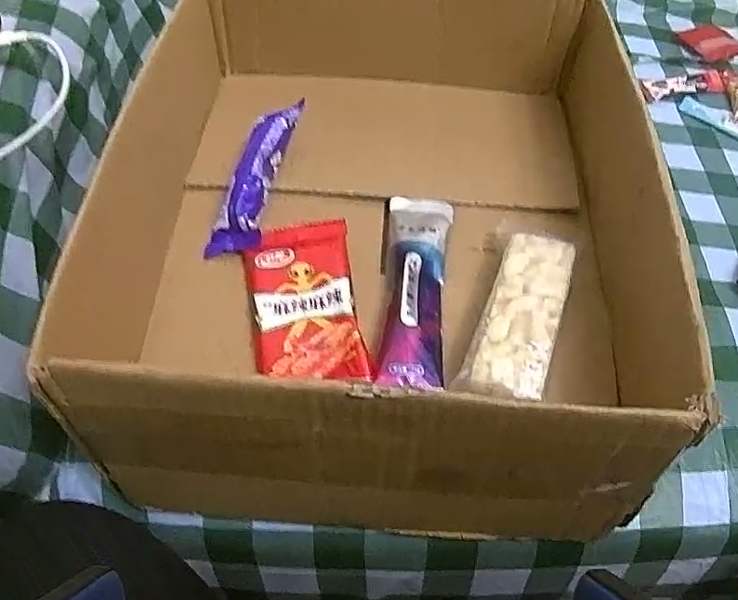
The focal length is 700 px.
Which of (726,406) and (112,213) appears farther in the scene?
(726,406)

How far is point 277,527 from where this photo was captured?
1.151ft

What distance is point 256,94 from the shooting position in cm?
50.9

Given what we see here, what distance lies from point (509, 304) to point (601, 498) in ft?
0.37

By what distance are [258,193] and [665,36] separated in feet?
1.56

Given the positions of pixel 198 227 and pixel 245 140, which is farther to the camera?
pixel 245 140

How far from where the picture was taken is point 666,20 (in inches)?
25.43

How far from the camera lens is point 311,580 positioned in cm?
36.8

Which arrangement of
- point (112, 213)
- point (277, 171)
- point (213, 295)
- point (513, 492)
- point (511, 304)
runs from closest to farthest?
1. point (513, 492)
2. point (112, 213)
3. point (511, 304)
4. point (213, 295)
5. point (277, 171)

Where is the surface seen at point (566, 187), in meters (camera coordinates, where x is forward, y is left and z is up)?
(0.454, -0.133, 0.079)

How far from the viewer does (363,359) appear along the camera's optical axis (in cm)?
35.8

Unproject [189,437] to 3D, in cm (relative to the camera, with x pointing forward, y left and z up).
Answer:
(28.5, 7.7, -5.8)

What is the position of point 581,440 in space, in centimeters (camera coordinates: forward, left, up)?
(26.0, -8.4, -5.4)

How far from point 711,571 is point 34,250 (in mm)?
455

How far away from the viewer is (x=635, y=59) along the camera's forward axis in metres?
0.59

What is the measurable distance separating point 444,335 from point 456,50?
239 millimetres

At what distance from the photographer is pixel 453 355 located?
373 mm

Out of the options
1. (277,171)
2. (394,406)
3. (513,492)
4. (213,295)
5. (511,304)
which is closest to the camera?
(394,406)

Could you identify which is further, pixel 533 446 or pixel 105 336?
pixel 105 336

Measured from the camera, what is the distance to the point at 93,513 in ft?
1.12

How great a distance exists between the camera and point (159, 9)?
59.0 centimetres

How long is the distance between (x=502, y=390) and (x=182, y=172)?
0.25 m

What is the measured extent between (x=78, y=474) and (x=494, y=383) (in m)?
0.24
